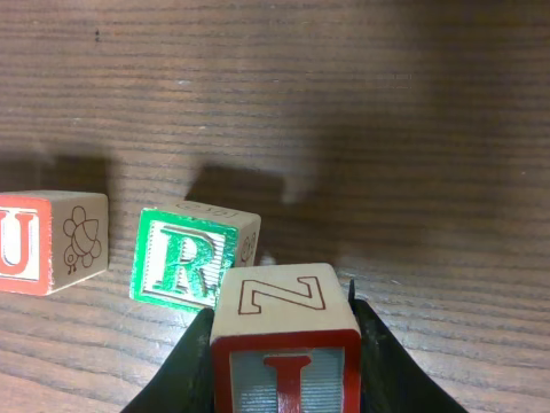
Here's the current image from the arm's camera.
| farther from camera (the surface at 171,356 vs the surface at 306,56) | The surface at 306,56 |
| the surface at 346,242 depth from viewpoint | 5.0 inches |
| the surface at 549,293 z distance from camera | 4.7 inches |
| sensor-to-surface at 337,383 distance | 3.0 inches |
